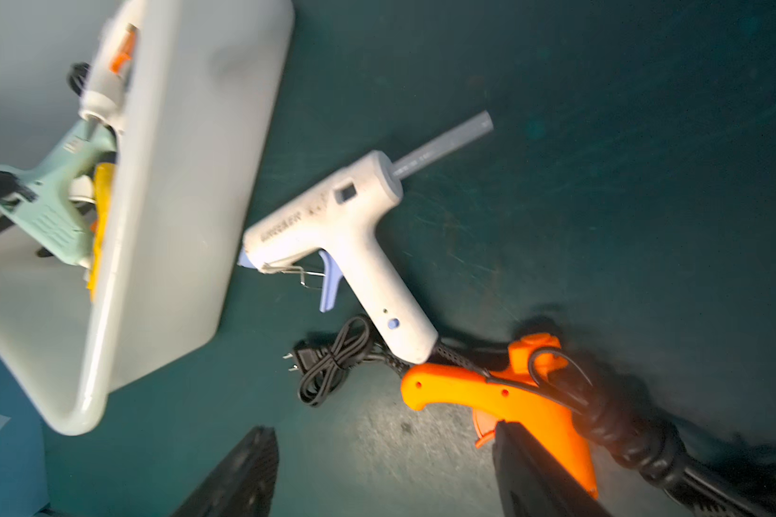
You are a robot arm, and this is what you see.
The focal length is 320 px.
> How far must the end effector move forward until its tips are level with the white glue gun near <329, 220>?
approx. 165 mm
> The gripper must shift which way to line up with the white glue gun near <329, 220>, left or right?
left
